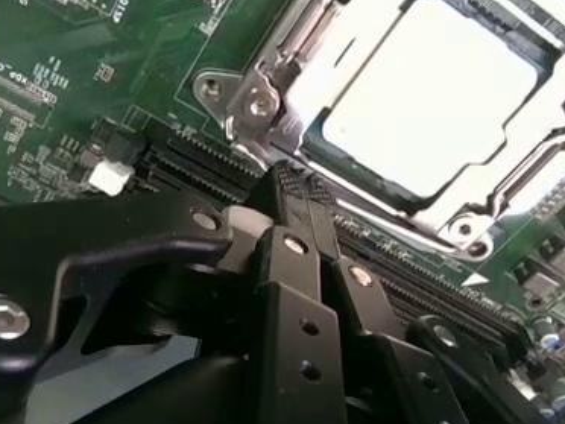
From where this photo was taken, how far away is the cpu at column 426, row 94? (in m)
0.153 metres
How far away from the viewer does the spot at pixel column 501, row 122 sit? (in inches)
6.2 inches
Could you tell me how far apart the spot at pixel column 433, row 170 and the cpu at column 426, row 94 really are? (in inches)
0.9 inches
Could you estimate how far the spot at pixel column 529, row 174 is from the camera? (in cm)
17.0 centimetres
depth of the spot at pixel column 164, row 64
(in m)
0.155 metres
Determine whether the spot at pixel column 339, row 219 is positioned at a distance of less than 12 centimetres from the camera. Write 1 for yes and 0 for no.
0
